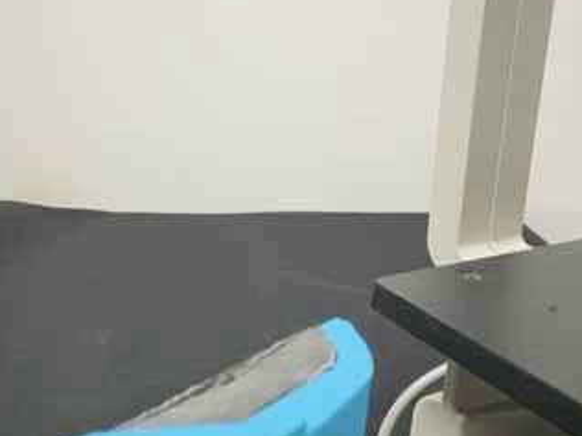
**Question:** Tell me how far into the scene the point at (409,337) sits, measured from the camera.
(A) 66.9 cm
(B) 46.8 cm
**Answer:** (A)

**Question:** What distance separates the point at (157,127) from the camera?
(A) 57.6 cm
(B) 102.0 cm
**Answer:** (B)

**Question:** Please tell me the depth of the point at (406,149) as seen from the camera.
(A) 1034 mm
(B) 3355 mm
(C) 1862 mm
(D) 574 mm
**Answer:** (A)

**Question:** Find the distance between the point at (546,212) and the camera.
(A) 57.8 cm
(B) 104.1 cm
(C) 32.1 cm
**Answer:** (B)

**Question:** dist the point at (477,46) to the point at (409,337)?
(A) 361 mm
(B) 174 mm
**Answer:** (A)

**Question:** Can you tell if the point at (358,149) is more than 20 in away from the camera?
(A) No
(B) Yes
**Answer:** (B)

